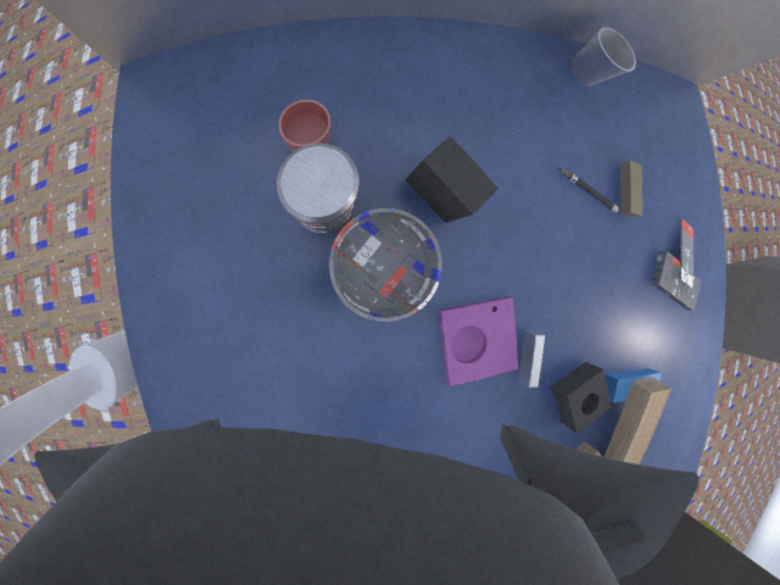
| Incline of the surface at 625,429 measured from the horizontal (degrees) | 90° |
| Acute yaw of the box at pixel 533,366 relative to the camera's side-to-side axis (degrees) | 87° |
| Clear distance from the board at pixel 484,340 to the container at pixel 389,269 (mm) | 31mm |
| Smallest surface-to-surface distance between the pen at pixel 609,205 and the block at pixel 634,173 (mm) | 12mm |
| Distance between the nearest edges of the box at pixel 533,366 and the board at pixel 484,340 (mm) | 10mm |
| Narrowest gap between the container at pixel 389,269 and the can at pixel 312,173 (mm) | 4mm |
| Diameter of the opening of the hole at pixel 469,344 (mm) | 47mm |
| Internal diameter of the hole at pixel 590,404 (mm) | 34mm |
